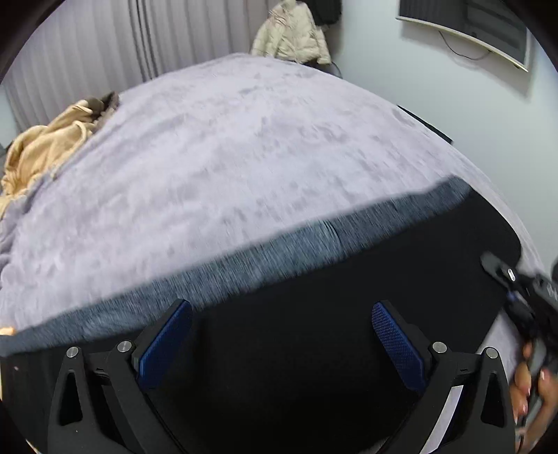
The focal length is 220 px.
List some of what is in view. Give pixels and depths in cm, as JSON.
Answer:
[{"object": "lilac bed cover", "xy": [227, 157], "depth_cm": 25.9}]

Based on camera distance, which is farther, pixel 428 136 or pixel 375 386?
pixel 428 136

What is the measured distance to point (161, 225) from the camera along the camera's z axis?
204 millimetres

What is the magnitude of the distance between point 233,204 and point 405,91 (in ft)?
4.133

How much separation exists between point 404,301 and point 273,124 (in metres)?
0.285

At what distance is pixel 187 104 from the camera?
0.424 m

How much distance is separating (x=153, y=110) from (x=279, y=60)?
0.573 meters

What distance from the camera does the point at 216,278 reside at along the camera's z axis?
15.5 cm

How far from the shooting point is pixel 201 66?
810 mm

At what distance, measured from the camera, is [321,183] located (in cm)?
21.9

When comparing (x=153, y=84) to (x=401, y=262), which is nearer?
(x=401, y=262)

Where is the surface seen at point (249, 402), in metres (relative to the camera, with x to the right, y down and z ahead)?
(-0.021, 0.111, 0.115)

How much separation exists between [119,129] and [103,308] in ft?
1.752

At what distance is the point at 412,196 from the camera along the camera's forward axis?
202 millimetres

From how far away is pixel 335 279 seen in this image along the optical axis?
6.01 inches

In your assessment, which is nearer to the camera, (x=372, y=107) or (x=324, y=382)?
(x=324, y=382)

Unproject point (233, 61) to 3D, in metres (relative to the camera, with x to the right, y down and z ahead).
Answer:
(-0.236, -0.868, 0.769)

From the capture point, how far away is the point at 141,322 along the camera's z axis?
137 millimetres
